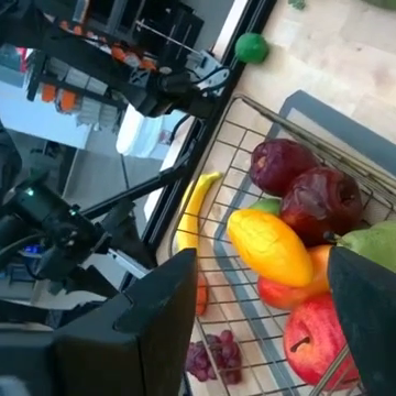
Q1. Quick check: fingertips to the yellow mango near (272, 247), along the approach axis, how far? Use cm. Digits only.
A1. 18.6

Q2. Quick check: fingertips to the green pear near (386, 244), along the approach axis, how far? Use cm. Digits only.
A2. 13.6

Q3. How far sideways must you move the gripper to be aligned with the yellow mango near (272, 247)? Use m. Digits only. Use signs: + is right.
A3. +0.029

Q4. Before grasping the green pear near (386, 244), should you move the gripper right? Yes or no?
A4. Yes

